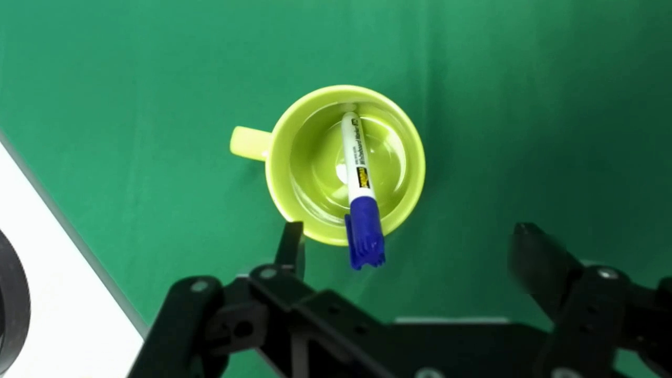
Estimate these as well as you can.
The photo places the spot at (397, 355) at a depth of 7 cm.
The photo places the spot at (68, 282) at a depth of 38 cm.
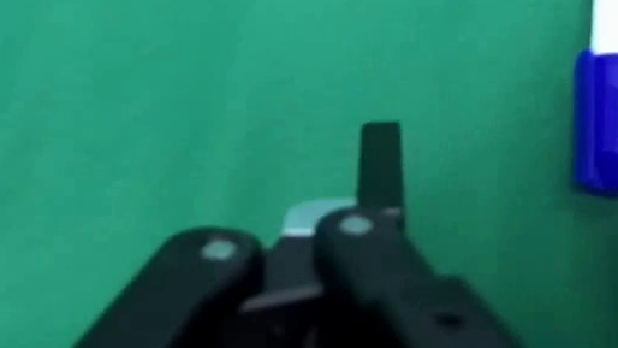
The photo places the spot at (437, 159) at a depth of 24 cm.
The photo places the spot at (434, 301) at a depth of 10 cm.
